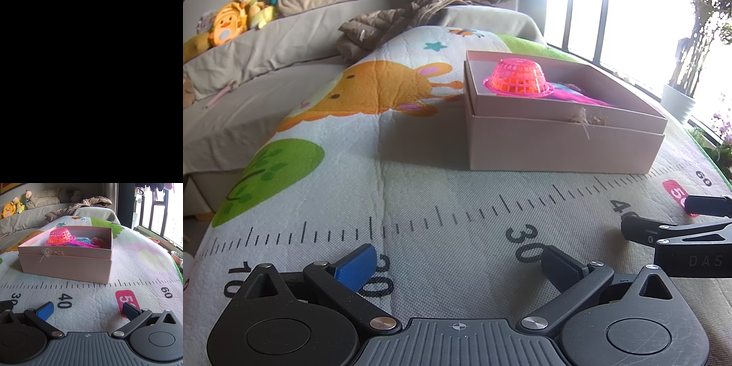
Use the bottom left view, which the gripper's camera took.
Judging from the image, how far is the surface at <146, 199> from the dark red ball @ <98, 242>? about 376.5 centimetres
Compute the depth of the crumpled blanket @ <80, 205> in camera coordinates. about 65.2 centimetres
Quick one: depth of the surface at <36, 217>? about 108.3 centimetres
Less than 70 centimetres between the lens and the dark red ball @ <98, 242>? yes
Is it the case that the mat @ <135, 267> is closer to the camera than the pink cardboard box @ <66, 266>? no
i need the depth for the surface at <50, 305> about 12.4 centimetres
